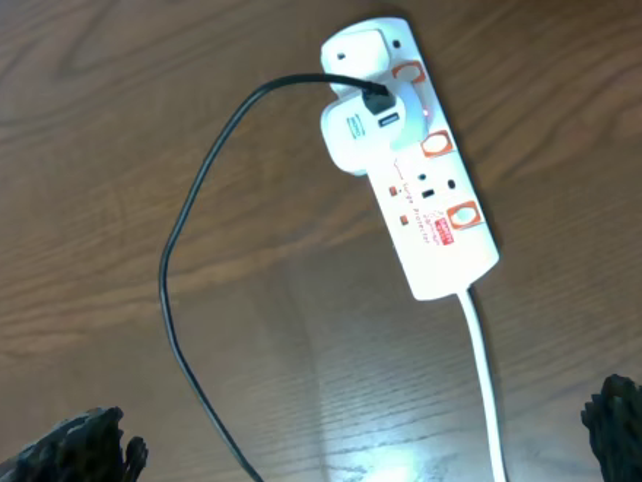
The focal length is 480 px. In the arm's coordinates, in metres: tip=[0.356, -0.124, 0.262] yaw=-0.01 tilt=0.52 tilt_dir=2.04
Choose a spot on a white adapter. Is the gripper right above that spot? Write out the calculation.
White adapter: pixel (387, 132)
Where the gripper would land: (431, 318)
Gap right in the picture ≈ -0.025 m
Gap up in the picture ≈ 0.126 m
Picture right, in the arm's axes = (cos(yaw), sin(yaw)) = (cos(-0.01), sin(-0.01)) = (1.000, -0.010)
Picture up, in the arm's axes = (-sin(yaw), cos(yaw)) = (0.010, 1.000)
Move = gap right × picture right + gap up × picture up = -0.025 × (1.000, -0.010) + 0.126 × (0.010, 1.000) = (-0.024, 0.126) m
New position = tip + move = (0.356, -0.124) + (-0.024, 0.126) = (0.332, 0.002) m
Distance to move = √((-0.024)² + 0.126²) = 0.128 m
Lined up (within 0.02 m)? 0.128 ≥ 0.02, so no
